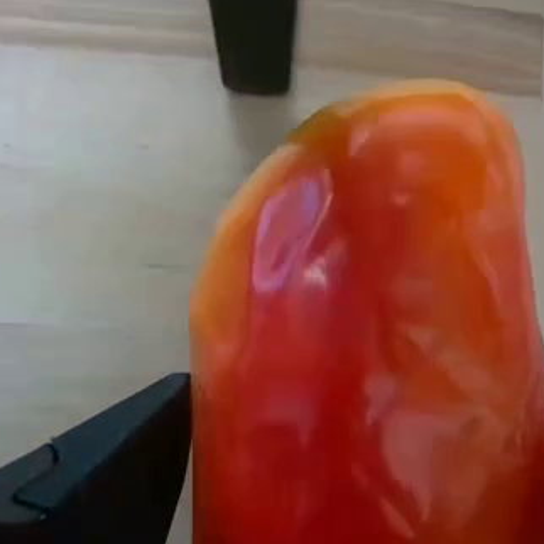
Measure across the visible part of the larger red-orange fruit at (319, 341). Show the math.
True span ≈ 5.3 cm
Opposite edges: (191, 341), (541, 341)
Span in the image = 541 - 191 = 350 px
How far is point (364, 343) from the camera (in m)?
0.07
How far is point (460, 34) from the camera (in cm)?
13.4
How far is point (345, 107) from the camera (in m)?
0.08
